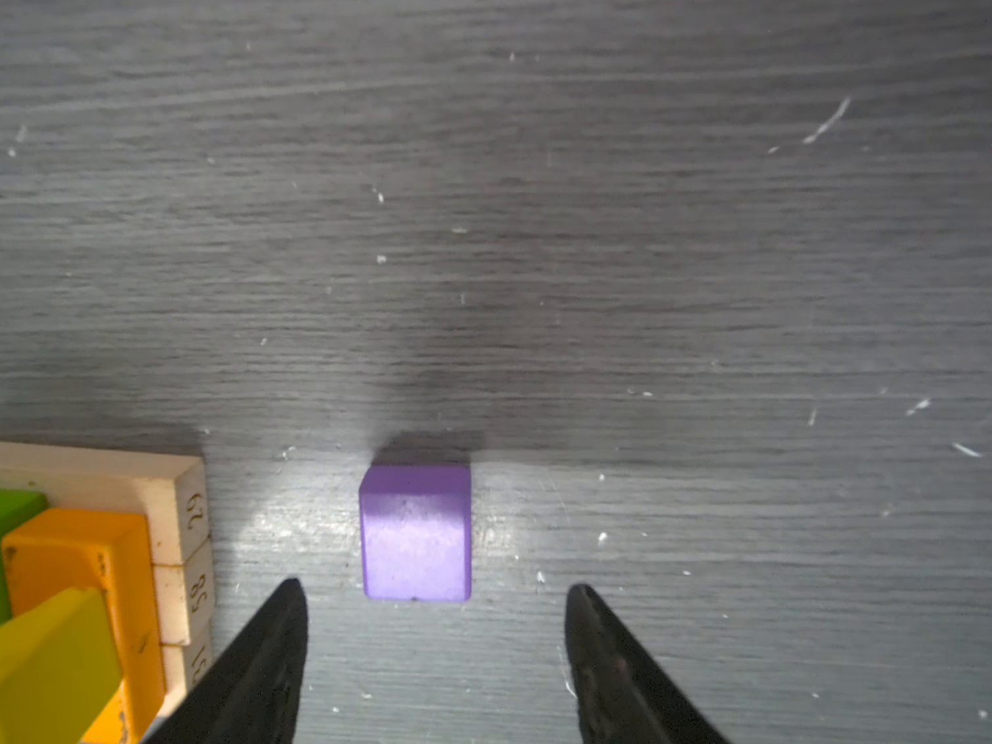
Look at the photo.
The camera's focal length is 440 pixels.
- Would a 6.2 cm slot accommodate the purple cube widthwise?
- yes
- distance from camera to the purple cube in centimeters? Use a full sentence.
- The camera is separated from the purple cube by 11.5 cm.
